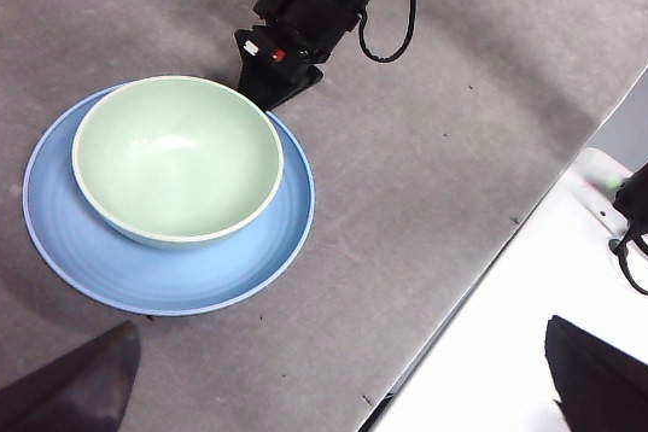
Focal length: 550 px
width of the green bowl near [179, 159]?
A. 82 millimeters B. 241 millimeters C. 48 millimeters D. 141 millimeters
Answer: D
